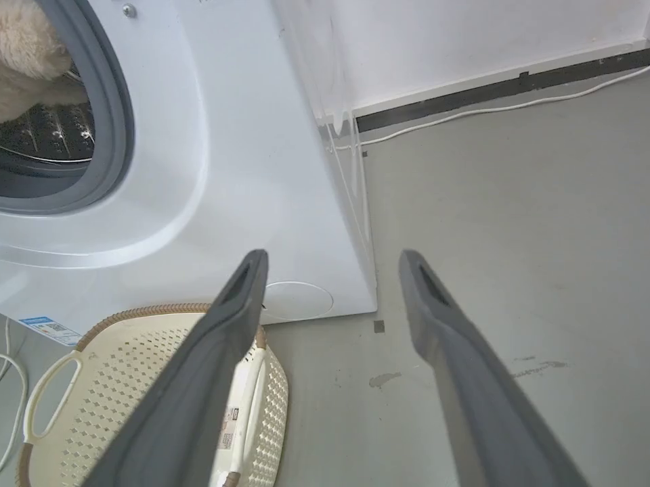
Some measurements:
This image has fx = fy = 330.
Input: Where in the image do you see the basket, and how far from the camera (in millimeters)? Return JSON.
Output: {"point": [116, 378], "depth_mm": 495}
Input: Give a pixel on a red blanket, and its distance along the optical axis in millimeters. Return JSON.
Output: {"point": null, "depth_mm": null}
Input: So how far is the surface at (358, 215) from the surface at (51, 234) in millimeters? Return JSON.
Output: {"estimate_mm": 392}
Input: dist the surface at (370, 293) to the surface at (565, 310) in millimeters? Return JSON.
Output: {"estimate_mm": 276}
